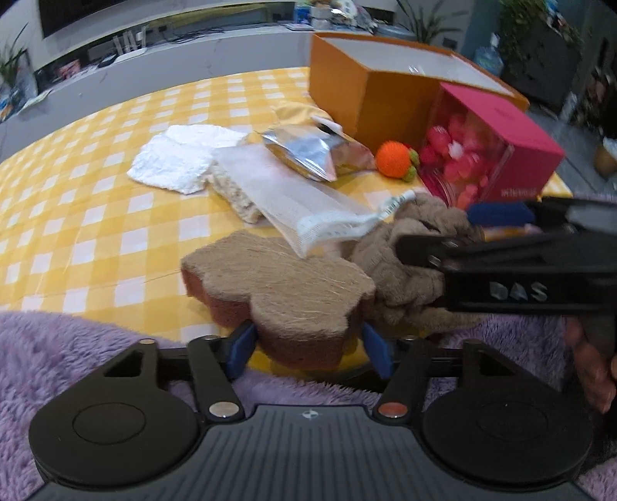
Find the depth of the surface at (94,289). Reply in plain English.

Roughly 20.2 cm from the viewpoint.

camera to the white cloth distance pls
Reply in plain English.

The camera is 27.9 cm from the white cloth.

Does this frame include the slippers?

No.

